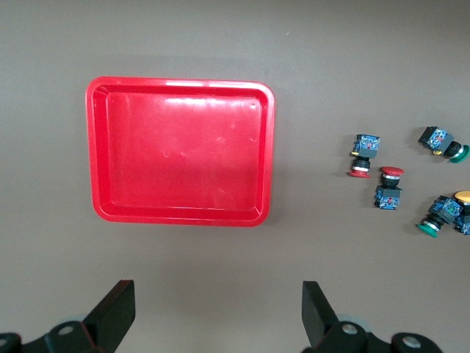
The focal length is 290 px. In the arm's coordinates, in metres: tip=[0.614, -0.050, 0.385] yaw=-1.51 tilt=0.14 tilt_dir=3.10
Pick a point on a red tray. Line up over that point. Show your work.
Red tray: pixel (181, 147)
Where the gripper would land: (234, 166)
Offset right in the picture ~ -0.099 m
Offset up in the picture ~ 0.038 m
Picture right, in the arm's axes = (cos(yaw), sin(yaw)) = (cos(-1.51), sin(-1.51)) = (0.061, -0.998)
Picture up, in the arm's axes = (-sin(yaw), cos(yaw)) = (0.998, 0.061)
Move = offset right * picture right + offset up * picture up = -0.099 * (0.061, -0.998) + 0.038 * (0.998, 0.061) = (0.032, 0.101) m
New position = tip + move = (0.614, -0.050) + (0.032, 0.101) = (0.646, 0.051) m
Length of the move = sqrt(0.032**2 + 0.101**2) = 0.106 m
Already lined up (within 0.02 m)? 0.106 >= 0.02, so no
